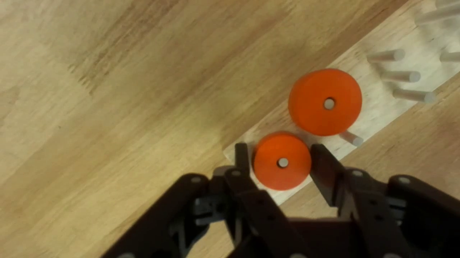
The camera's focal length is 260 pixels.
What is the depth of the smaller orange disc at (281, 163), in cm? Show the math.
Real span ~ 3.6 cm
Endpoints: (276, 132), (286, 189)
Apparent span = sqrt((286 - 276)**2 + (189 - 132)**2) = 58 px
Distance = focal length * real span / apparent span = 260 * 3.6 / 58 = 16.1 cm
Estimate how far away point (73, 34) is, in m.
0.166
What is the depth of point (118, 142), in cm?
18.1
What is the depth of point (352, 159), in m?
0.183
